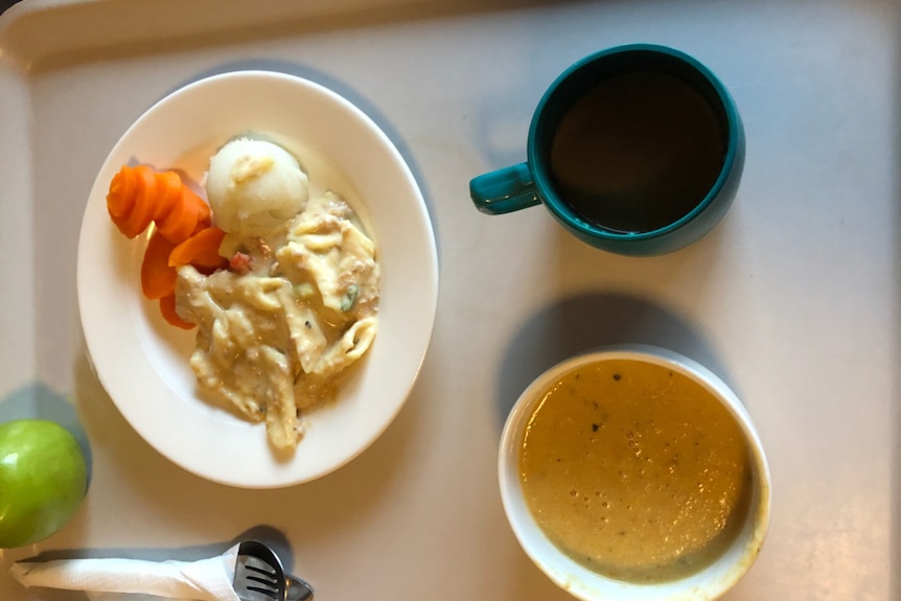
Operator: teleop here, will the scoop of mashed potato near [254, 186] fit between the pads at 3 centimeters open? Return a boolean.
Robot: False
